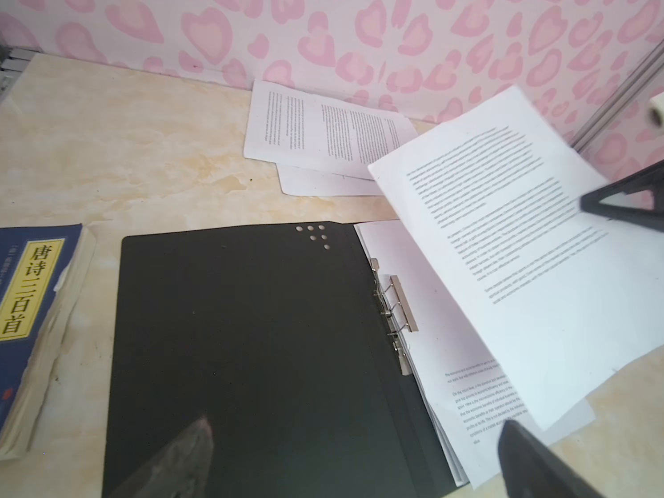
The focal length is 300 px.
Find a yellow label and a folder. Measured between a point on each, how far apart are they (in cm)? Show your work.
Yellow label: pixel (6, 332), depth ≈ 23.2 cm
Folder: pixel (237, 346), depth ≈ 28.8 cm
Offset in the image plane ≈ 16.0 cm
Depth offset = 28.8 - 23.2 = 5.6 cm
Straight-line distance = √(offset in the image plane² + depth offset²) = √(16.0² + 5.6²) = 17.0 cm
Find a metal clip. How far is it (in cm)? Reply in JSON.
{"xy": [404, 304], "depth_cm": 34.5}
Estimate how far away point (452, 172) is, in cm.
33.7
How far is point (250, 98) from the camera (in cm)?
51.0
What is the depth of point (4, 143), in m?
0.34
